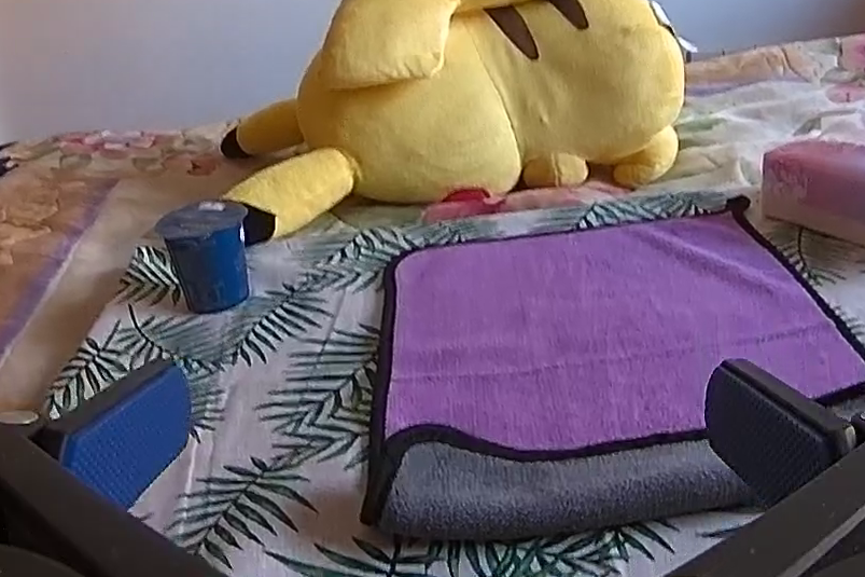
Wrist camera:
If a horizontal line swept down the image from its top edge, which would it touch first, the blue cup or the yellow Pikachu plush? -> The yellow Pikachu plush
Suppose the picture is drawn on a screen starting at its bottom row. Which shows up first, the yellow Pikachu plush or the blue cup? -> The blue cup
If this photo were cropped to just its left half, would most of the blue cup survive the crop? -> Yes
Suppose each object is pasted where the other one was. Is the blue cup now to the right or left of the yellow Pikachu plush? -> Right
